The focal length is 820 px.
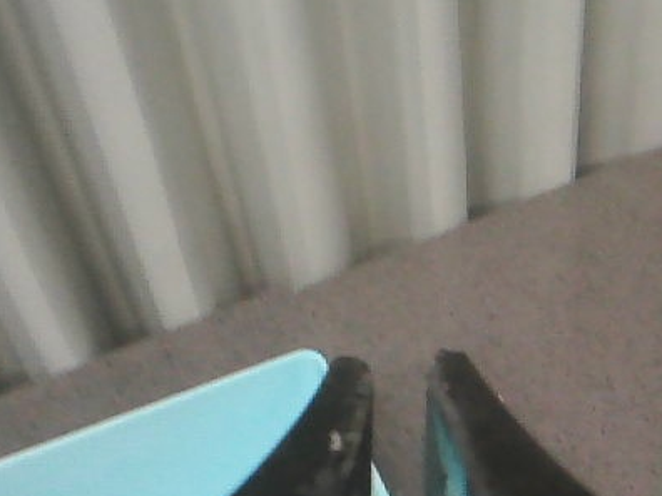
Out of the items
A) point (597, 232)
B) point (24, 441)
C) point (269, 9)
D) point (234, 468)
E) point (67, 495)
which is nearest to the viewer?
point (67, 495)

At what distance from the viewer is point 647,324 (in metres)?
0.633

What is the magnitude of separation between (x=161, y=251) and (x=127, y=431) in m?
0.201

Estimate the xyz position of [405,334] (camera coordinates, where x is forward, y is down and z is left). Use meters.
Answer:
(0.660, 0.070, -0.060)

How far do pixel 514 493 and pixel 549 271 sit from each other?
645 mm

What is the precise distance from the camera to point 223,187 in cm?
68.1

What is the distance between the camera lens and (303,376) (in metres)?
0.511

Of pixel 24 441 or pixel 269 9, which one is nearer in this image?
pixel 269 9

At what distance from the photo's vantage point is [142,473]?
1.684 feet

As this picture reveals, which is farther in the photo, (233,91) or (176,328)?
(176,328)

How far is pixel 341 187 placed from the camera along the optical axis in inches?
27.56

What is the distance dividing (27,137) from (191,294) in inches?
7.08

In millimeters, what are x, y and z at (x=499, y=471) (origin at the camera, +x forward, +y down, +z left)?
(79, 22, -16)

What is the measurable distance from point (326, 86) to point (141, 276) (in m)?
0.214

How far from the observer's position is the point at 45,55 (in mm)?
570

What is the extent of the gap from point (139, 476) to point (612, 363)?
0.341 m

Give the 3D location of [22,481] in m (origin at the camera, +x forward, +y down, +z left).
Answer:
(0.488, 0.131, 0.172)

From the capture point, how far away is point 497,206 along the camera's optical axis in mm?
801

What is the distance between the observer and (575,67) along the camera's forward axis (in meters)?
0.709

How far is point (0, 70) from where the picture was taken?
0.575 m

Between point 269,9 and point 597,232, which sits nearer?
point 269,9

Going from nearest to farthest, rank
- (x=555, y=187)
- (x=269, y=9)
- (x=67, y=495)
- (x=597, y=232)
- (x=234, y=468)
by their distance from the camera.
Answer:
(x=67, y=495) → (x=234, y=468) → (x=269, y=9) → (x=597, y=232) → (x=555, y=187)
